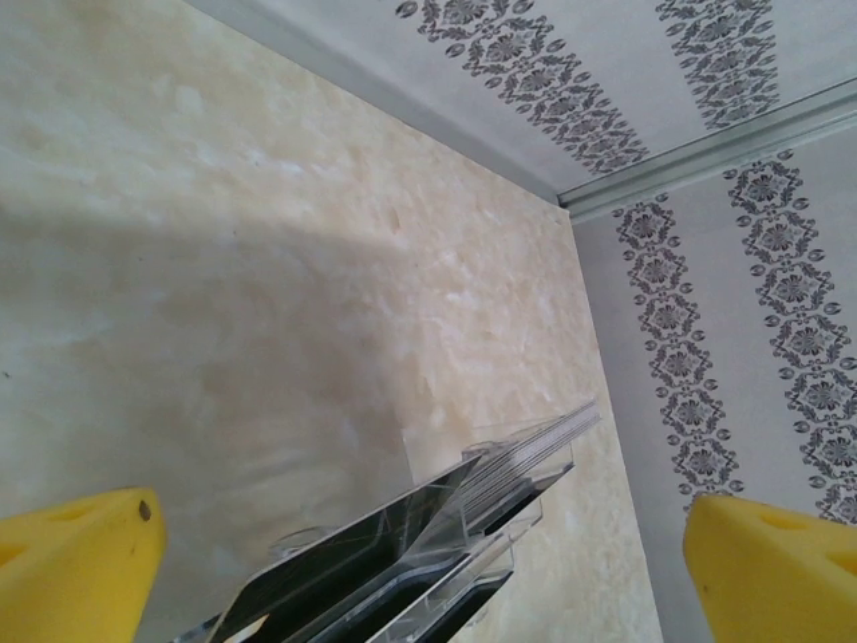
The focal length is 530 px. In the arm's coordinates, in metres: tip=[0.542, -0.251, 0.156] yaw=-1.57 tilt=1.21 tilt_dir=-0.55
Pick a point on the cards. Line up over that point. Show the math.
Cards: at (348, 548)
Spot straight below the gripper: (81, 544)
Error right in the picture ≈ 0.024 m
Error up in the picture ≈ -0.002 m
Picture right, in the arm's axes = (cos(yaw), sin(yaw)) = (cos(-1.57), sin(-1.57)) = (0.001, -1.000)
Picture up, in the arm's axes = (-sin(yaw), cos(yaw)) = (1.000, 0.001)
Move = error right × picture right + error up × picture up = 0.024 × (0.001, -1.000) + (-0.002) × (1.000, 0.001) = (-0.002, -0.024) m
New position = tip + move = (0.542, -0.251) + (-0.002, -0.024) = (0.540, -0.275) m
Distance to move = √((-0.002)² + (-0.024)²) = 0.024 m
Lined up already (within 0.02 m)? 0.024 ≥ 0.02, so no
